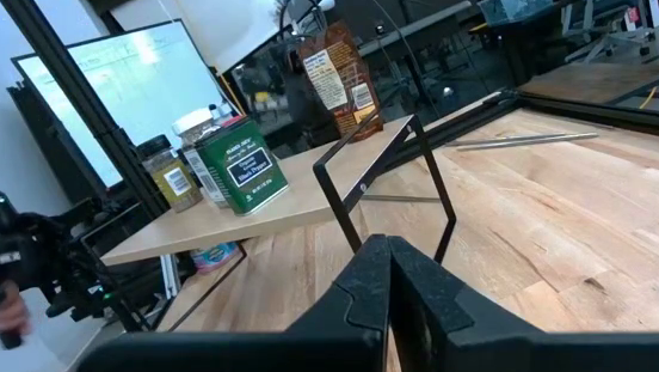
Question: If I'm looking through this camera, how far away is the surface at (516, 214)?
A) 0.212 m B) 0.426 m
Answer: B) 0.426 m

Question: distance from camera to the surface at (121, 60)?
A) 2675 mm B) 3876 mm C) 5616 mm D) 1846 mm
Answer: D) 1846 mm

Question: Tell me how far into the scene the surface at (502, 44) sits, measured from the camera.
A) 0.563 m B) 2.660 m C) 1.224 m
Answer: B) 2.660 m

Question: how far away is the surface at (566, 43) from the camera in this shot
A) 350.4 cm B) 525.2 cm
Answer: A) 350.4 cm

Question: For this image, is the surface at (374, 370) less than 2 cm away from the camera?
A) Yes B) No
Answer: B) No

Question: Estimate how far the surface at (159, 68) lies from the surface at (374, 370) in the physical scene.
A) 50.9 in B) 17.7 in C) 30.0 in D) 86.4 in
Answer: D) 86.4 in

